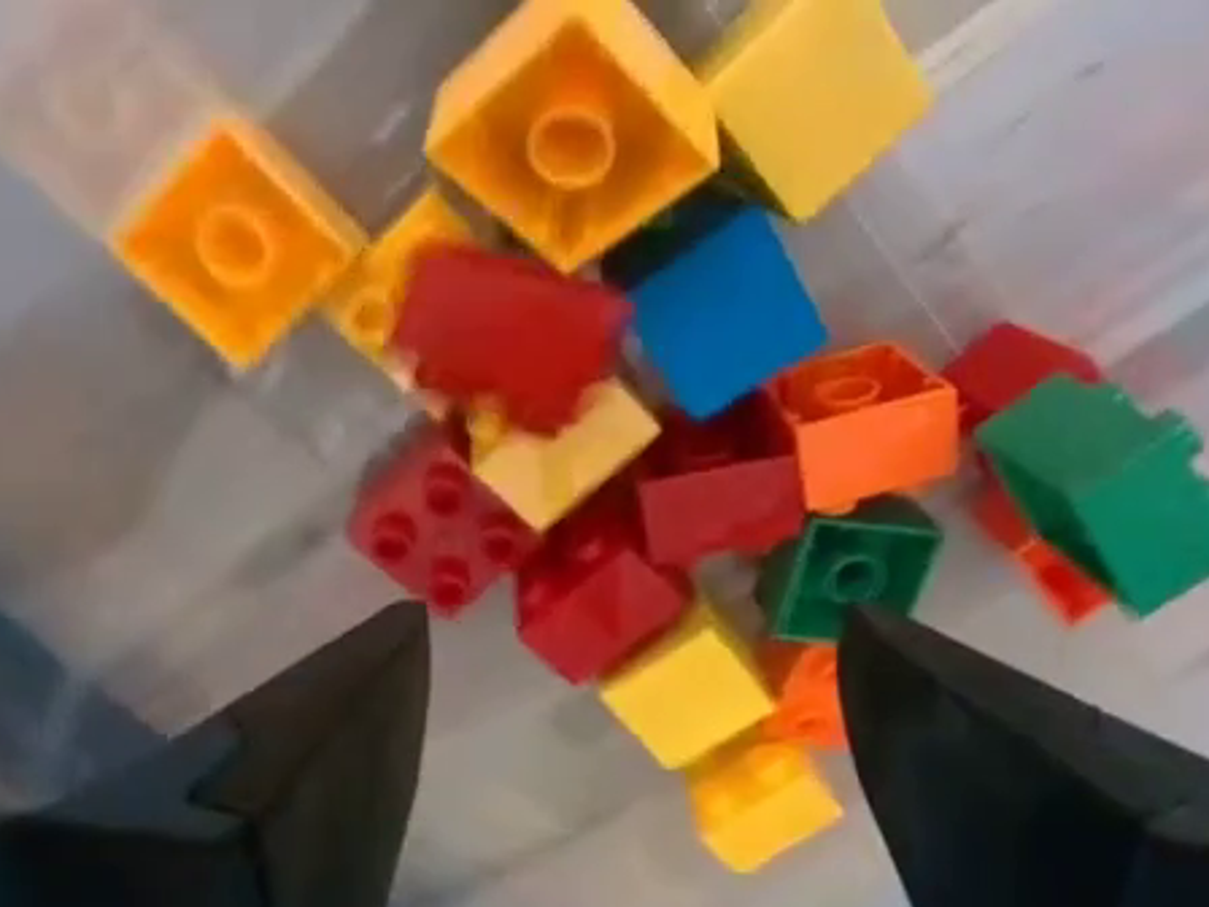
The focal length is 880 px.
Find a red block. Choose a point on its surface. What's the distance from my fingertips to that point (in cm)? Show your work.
Where the fingertips would meet: pixel (642, 646), depth: about 11.0 cm
Red block: pixel (505, 333), depth: about 15.0 cm
Ahead = object depth - fingertip depth = 15.0 - 11.0 = 4.0 cm
Right of the fingertips: about -2.0 cm
Down from the fingertips: about -4.6 cm
Straight-line distance = sqrt(ahead^2 + right^2 + down^2) = sqrt(4.0^2 + (-2.0)^2 + (-4.6)^2) = 6.4 cm
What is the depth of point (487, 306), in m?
0.148
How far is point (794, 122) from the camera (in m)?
0.145
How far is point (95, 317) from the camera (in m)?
0.184
